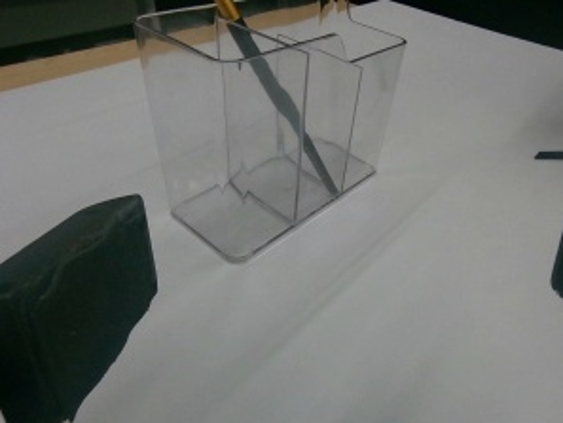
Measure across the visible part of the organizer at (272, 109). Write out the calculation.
Actual size ≈ 13.0 cm
Edges: (157, 144), (389, 103)
Apparent size = √((389 − 157)² + (144 − 103)²) = 236 px
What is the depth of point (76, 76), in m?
0.346
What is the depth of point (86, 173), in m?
0.252
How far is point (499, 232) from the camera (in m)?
0.248
